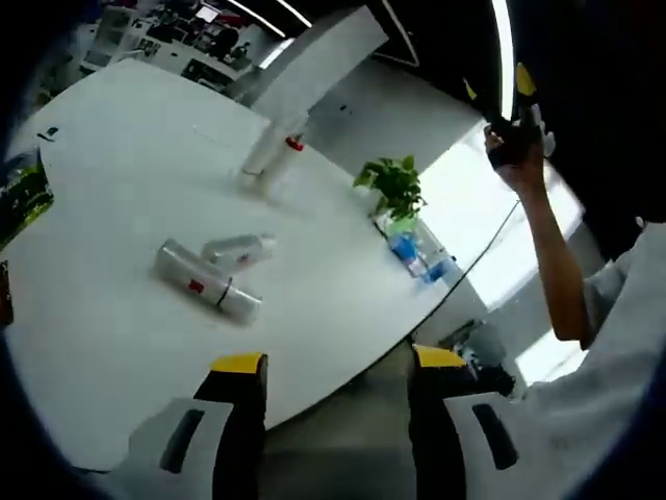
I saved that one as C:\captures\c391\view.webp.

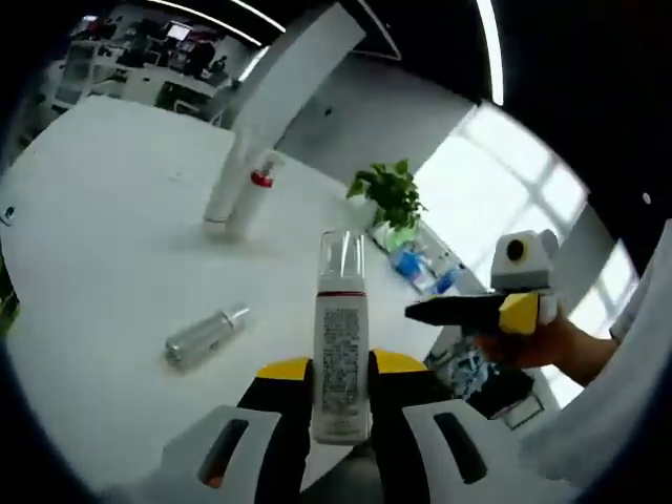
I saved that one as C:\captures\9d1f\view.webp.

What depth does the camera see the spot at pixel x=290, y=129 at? 3193 mm
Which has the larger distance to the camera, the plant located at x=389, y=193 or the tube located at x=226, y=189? the plant
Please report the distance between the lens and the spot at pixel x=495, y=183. 1866 mm
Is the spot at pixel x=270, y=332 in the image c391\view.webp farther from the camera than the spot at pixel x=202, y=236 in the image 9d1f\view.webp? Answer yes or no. no
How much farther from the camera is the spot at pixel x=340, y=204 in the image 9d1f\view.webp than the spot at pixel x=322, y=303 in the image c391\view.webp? 762 mm
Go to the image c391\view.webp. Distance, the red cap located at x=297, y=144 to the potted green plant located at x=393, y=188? 739 mm
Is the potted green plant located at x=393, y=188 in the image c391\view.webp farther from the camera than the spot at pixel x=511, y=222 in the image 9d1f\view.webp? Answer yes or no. no
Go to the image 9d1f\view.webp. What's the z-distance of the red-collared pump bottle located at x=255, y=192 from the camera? 330 mm
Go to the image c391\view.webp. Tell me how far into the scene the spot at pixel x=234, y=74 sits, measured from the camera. 1671 mm
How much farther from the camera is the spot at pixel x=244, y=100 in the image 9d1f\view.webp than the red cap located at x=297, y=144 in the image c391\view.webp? 1619 mm
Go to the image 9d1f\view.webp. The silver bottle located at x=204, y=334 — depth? 187 mm
